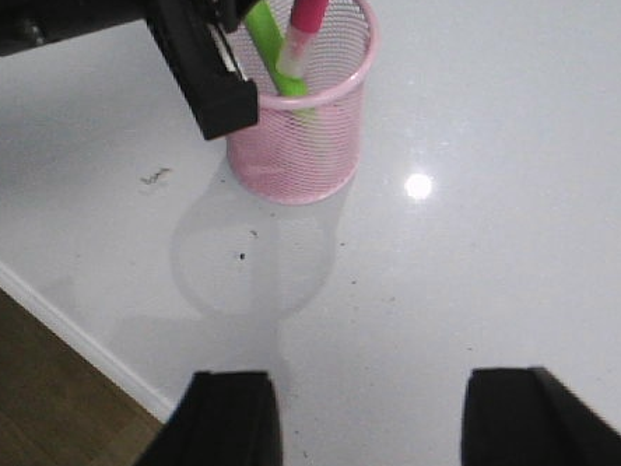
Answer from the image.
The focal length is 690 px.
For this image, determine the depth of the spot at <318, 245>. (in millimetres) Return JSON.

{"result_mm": 394}

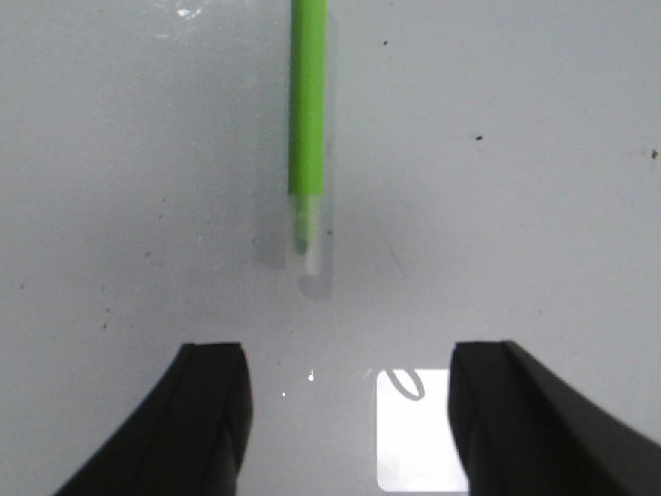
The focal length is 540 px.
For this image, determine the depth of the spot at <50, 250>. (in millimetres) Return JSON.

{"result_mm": 255}

